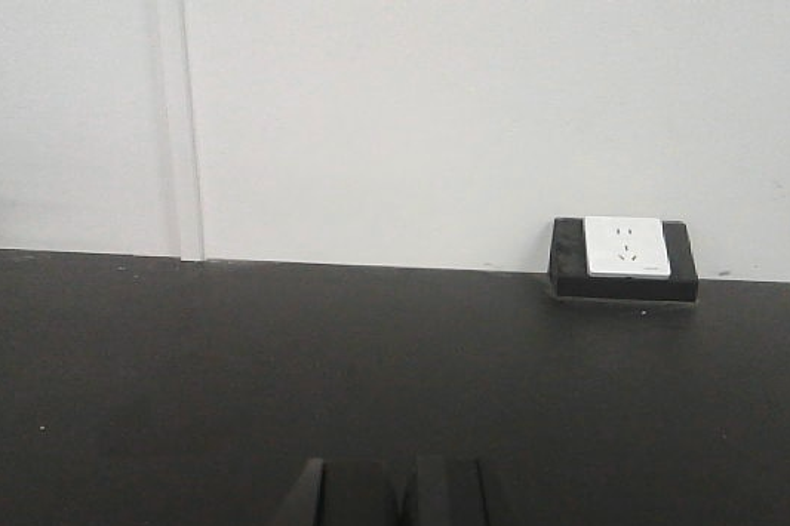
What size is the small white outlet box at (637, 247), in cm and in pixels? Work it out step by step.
True size ≈ 8.4 cm
Endpoints: (586, 246), (666, 249)
Apparent size = √((666 - 586)² + (249 - 246)²) = 80 px
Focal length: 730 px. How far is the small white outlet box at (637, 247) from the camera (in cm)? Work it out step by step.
Depth = focal length · true size / apparent size = 730 · 8.4 / 80 = 76.7 cm
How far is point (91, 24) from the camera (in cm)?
76.7
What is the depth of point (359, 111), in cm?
79.4
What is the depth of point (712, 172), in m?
0.81
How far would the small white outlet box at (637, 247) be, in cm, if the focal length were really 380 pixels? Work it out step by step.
Depth = focal length · true size / apparent size = 380 · 8.4 / 80 = 39.9 cm
